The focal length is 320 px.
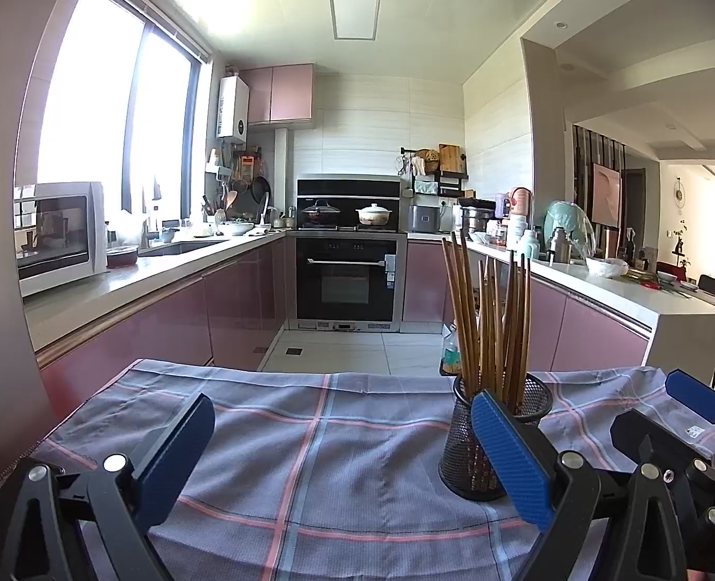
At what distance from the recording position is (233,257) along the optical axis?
1.342m

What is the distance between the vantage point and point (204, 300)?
102.8 cm

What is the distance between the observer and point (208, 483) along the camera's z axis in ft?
0.737

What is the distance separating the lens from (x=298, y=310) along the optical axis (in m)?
2.517

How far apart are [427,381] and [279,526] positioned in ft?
0.944

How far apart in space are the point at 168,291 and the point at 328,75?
270.4cm

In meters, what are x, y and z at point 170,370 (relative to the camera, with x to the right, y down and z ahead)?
(-0.275, 0.116, 0.406)

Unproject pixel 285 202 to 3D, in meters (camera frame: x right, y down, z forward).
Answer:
(-0.644, -0.799, 2.774)

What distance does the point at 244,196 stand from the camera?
2.569 m

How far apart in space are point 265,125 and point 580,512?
298.5cm

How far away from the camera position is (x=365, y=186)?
2.699m

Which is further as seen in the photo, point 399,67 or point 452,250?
point 399,67

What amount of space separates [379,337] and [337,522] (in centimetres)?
227.9

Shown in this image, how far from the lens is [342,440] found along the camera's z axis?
30.8 centimetres

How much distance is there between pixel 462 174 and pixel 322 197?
51.43 inches

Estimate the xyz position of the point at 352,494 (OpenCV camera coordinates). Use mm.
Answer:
(-3, 176, 238)

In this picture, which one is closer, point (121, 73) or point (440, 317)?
point (121, 73)

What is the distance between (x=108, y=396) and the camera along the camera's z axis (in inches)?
12.00

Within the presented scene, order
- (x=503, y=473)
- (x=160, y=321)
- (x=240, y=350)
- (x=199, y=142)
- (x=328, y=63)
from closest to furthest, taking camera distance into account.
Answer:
(x=503, y=473) → (x=160, y=321) → (x=240, y=350) → (x=199, y=142) → (x=328, y=63)

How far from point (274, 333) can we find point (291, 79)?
7.042 feet

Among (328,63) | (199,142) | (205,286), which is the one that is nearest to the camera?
(205,286)

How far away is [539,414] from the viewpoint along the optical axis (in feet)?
0.671
